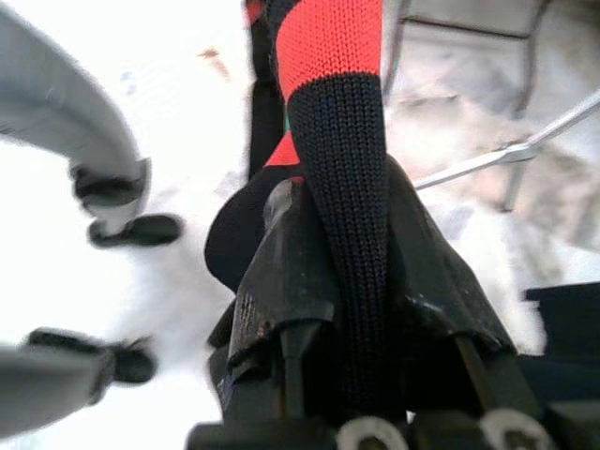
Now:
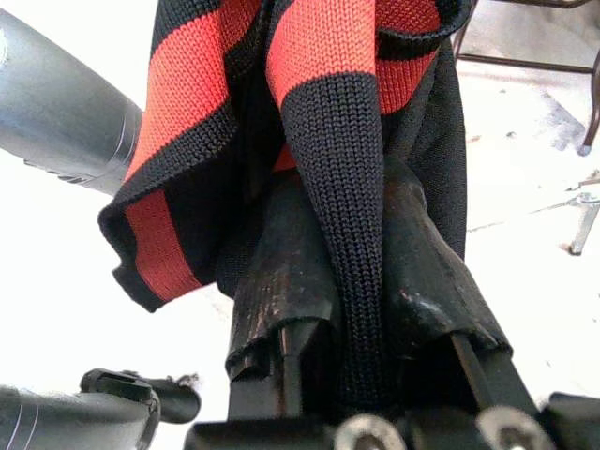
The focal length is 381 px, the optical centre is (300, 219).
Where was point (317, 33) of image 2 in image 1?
moved
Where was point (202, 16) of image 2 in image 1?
out of view
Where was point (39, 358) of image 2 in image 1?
out of view
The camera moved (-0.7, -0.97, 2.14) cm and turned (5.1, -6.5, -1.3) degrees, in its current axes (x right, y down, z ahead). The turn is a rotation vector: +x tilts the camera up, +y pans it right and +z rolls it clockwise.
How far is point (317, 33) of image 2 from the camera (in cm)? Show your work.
Same point in image 1: it moved, so can't triangulate
Estimated depth ≈ 6.0 cm
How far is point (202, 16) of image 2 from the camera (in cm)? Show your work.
Same point in image 1: out of view, so can't triangulate
Estimated depth ≈ 6.7 cm
